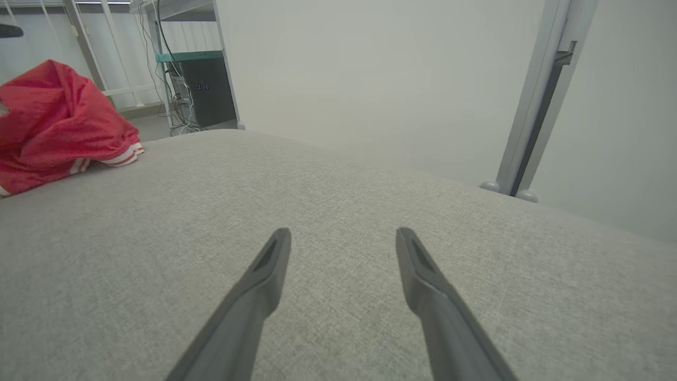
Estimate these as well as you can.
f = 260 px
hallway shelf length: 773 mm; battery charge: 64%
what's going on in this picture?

a gripper's two grey fingers reach out over a wide grey fabric-like surface, with a crumpled red cloth to the left and white panels behind.

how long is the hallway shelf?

the hallway shelf is 773 mm long.

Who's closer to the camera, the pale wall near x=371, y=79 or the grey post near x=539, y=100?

the grey post

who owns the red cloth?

can't tell from a photo

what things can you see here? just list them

red cloth, gripper fingers, grey surface, white panels, metal post, cables, dark box

